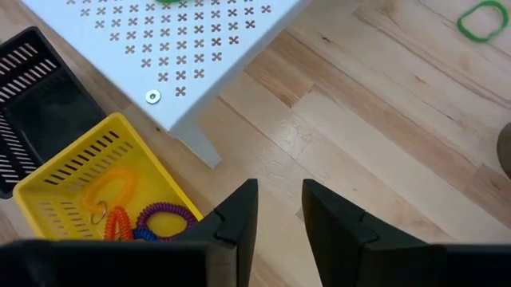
Question: In the gripper frame, what is the left/right and up/down move toward the orange coil seen at (117, 215)? Use mm. Tell me briefly.
Answer: 142 mm to the left and 94 mm down, roughly.

Question: What is the separation between the fingertips and the yellow basket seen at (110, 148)? Use mm. Tell me briefly.
Answer: Distance is 225 mm.

Question: How should I move — left/right, up/down — so the gripper aims at the purple coil seen at (180, 210)? Use mm. Tell me briefly.
Answer: You'd go 87 mm to the left and 99 mm down.

Question: How far in front of the end effector tip, along its axis, is the purple coil seen at (180, 210)? Use mm. Tell me briefly.
Answer: Close to 127 mm.

Question: How far must you still advance to be level with the orange coil seen at (117, 215)? Use mm. Tell me briefly.
Answer: Around 111 mm forward.

